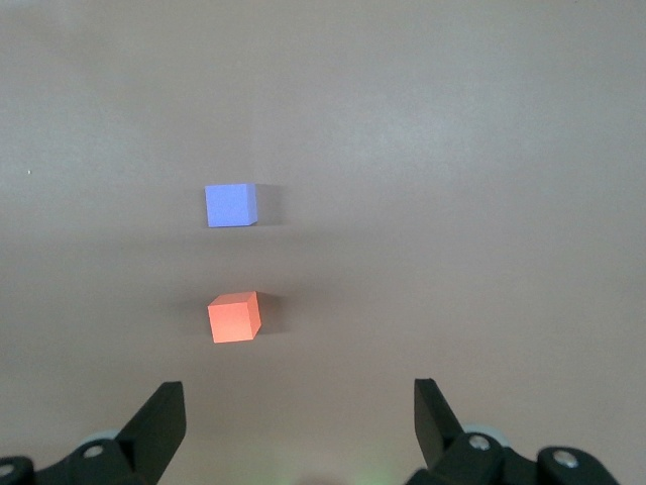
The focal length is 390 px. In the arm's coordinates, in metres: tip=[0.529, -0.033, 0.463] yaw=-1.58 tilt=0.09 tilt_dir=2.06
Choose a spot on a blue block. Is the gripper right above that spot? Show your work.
Blue block: pixel (232, 207)
Where the gripper would land: (338, 235)
Gap right in the image ≈ -0.148 m
Gap up in the image ≈ 0.051 m
Image right, in the arm's axes = (cos(yaw), sin(yaw)) = (cos(-1.58), sin(-1.58)) = (-0.009, -1.000)
Image up, in the arm's axes = (-sin(yaw), cos(yaw)) = (1.000, -0.009)
Move = gap right × image right + gap up × image up = -0.148 × (-0.009, -1.000) + 0.051 × (1.000, -0.009) = (0.052, 0.148) m
New position = tip + move = (0.529, -0.033) + (0.052, 0.148) = (0.581, 0.115) m
Length of the move = √(0.052² + 0.148²) = 0.157 m
Lined up (within 0.02 m)? 0.157 ≥ 0.02, so no
